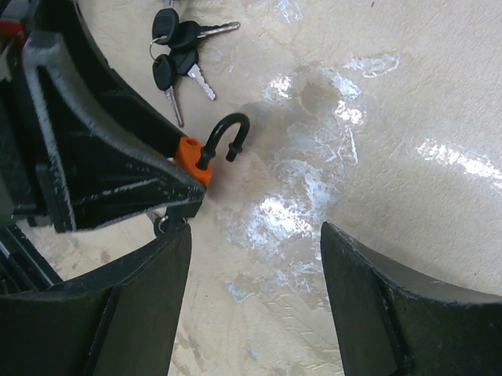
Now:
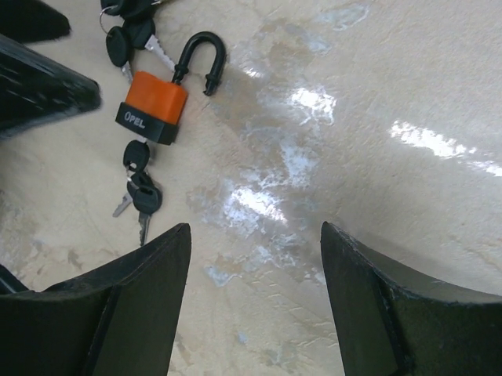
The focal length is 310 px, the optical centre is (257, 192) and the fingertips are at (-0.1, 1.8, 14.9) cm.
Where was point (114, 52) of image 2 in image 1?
[159, 77]
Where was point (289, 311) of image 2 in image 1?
[301, 334]
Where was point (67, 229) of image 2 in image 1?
[102, 233]
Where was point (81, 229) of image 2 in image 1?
[116, 233]
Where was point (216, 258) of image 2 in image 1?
[237, 275]
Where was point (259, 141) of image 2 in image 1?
[285, 172]
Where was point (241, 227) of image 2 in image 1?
[263, 250]
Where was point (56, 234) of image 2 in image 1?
[93, 235]
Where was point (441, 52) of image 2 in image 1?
[467, 108]
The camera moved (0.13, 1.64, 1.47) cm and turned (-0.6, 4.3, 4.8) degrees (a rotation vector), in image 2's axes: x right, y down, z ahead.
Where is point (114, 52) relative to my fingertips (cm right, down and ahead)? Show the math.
Match in image 1: (159, 77)
Lens distortion: small
With the camera's turn undone = (159, 77) rotated by (0.6, -4.3, -4.8) degrees = (122, 80)
Parallax in y = 80 - 52 = 28 px
Pixels from centre = 80 - 192 = -112 px
Depth = (focal length * move down - pixels from centre * move ahead) / parallax = (310 * 1.64 - (-112) * 1.47) / 28 = (508.4 - (-164.64)) / 28 = 673.04 / 28 = 24.0 cm
Right of the camera: about -11.2 cm
Down from the camera: about -11.1 cm
From the fingertips = (right, down, depth) - fingertips = (-11.2, -11.1, 24.0) - (-0.1, 1.8, 14.9) = (-11.1, -12.9, 9.1) cm
Is that point where the fingertips would close? no
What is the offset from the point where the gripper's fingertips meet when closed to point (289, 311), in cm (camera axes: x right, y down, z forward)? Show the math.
Match in image 1: (301, 334)
Lens distortion: small
With the camera's turn undone = (301, 334) rotated by (0.6, -4.3, -4.8) degrees = (289, 326)
Parallax in y = 326 - 311 = 15 px
Pixels from centre = 326 - 192 = 134 px
Depth = (focal length * move down - pixels from centre * move ahead) / parallax = (310 * 1.64 - 134 * 1.47) / 15 = (508.4 - 196.98) / 15 = 311.42 / 15 = 20.8 cm
Right of the camera = (x - centre x) * depth / focal length = (289 - 257) * 20.8 / 310 = 2.1 cm
Down from the camera = (y - centre y) * depth / focal length = (311 - 192) * 20.8 / 310 = 8.0 cm
From the fingertips = (right, down, depth) - fingertips = (2.1, 8.0, 20.8) - (-0.1, 1.8, 14.9) = (2.2, 6.2, 5.9) cm
Is that point where the fingertips would close? no
